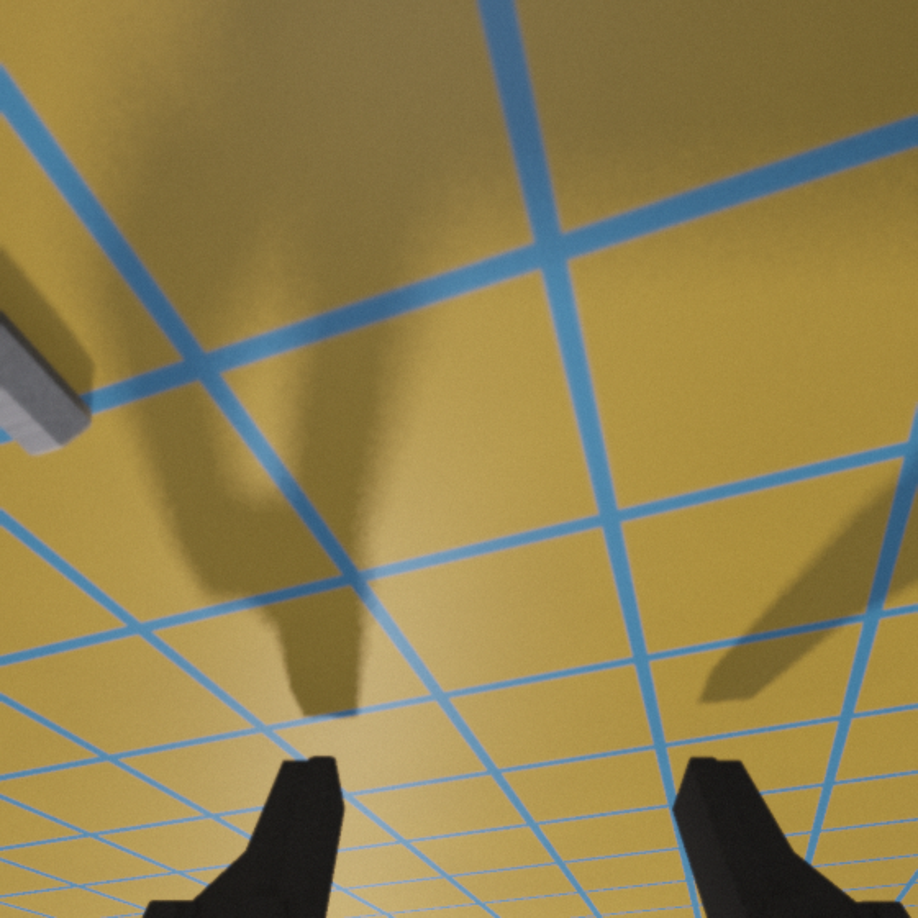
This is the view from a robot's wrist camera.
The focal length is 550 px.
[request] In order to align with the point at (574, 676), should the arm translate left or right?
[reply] right
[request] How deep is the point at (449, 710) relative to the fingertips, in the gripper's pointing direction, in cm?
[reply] approximately 0.8 centimeters
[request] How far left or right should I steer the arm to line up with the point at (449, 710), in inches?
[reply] 0.5 inches to the left
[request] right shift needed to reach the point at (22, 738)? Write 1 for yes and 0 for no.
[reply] 0
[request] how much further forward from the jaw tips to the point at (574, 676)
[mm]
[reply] approximately 6 millimeters
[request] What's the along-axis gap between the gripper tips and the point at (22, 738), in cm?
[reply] approximately 0.7 centimeters
